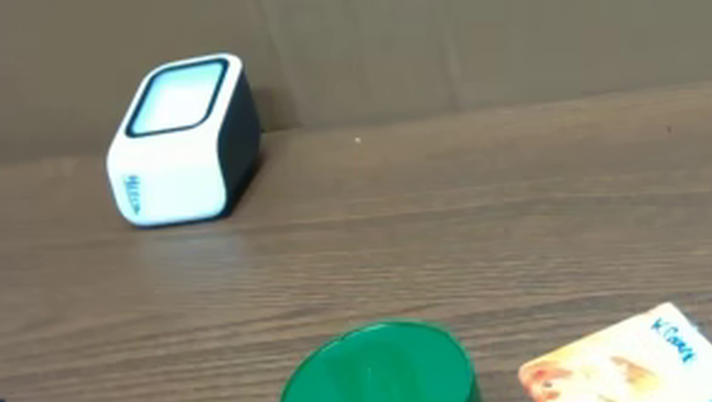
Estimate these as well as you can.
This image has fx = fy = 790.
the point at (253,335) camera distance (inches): 17.7
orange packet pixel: (626,386)
